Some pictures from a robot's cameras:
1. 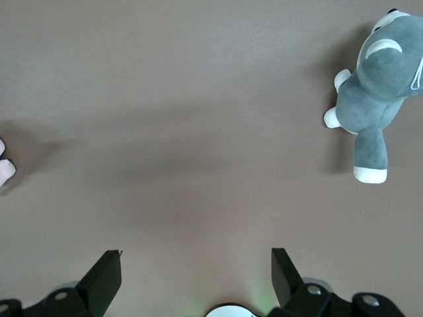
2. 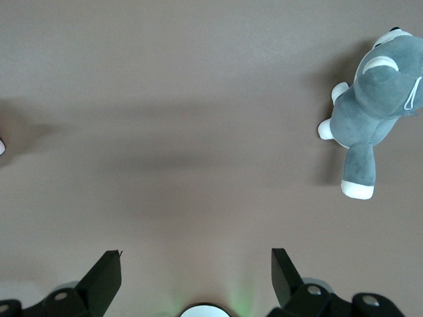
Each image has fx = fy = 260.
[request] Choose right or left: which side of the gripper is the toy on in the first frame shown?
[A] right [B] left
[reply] [A]
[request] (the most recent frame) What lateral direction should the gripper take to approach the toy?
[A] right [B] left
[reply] [A]
